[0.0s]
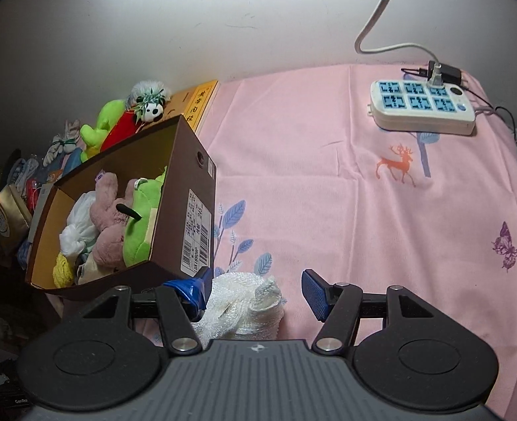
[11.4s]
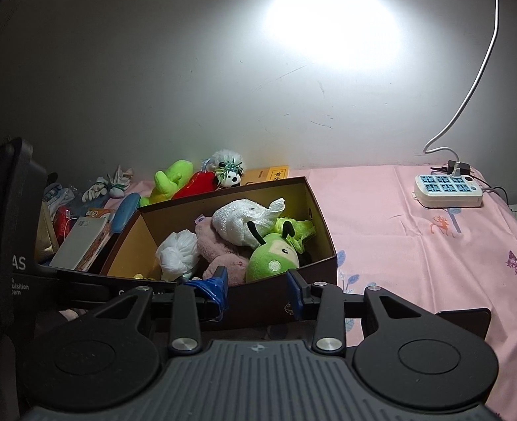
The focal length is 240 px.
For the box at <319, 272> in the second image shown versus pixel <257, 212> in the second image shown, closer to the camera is the box at <319, 272> in the second image shown.
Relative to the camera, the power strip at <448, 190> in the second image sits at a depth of 0.420 m.
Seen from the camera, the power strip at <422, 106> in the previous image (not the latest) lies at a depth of 0.277 m.
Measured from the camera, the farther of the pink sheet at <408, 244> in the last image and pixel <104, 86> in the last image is pixel <104, 86> in the last image.
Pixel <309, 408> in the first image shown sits 0.036 m from the camera.
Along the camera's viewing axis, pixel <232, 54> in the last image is 0.545 m out.
